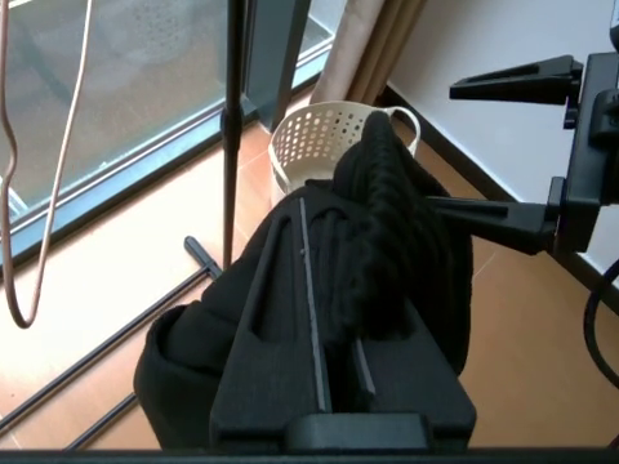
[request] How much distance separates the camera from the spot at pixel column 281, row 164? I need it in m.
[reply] Depth: 1.370 metres.
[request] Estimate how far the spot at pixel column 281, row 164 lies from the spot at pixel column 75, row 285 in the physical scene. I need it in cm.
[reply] About 71.6 centimetres.
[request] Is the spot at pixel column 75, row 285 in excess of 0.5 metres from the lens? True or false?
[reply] True
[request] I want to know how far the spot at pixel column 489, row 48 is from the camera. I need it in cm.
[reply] The camera is 129.9 centimetres from the spot at pixel column 489, row 48.
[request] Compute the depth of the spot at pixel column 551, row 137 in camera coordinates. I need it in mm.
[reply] 1334 millimetres, roughly.
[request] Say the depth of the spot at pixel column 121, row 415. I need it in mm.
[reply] Roughly 1049 millimetres from the viewpoint.
